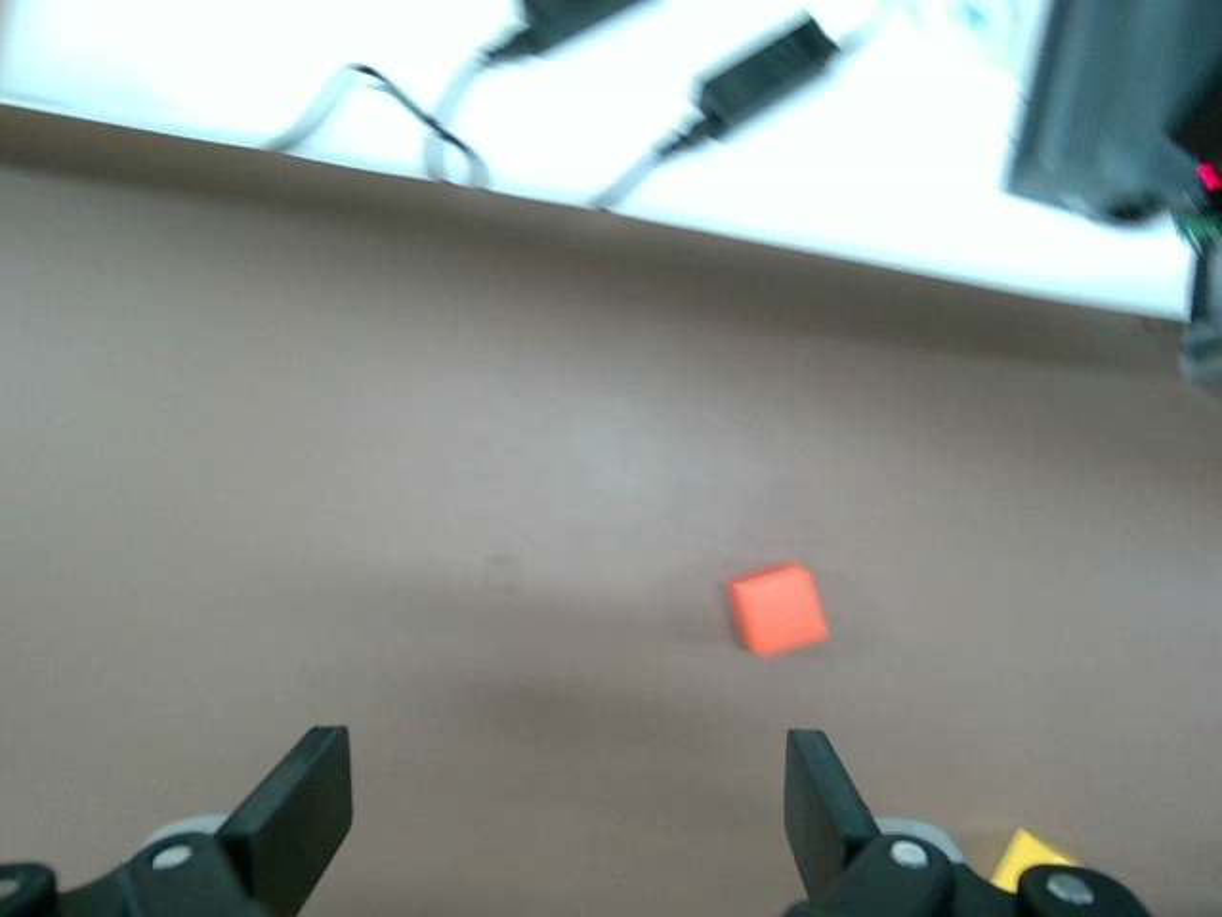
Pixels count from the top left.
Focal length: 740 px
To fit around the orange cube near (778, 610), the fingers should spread 6.0 centimeters.
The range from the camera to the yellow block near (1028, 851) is 52.4 centimeters.
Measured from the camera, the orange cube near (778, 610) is 50.1 centimeters away.
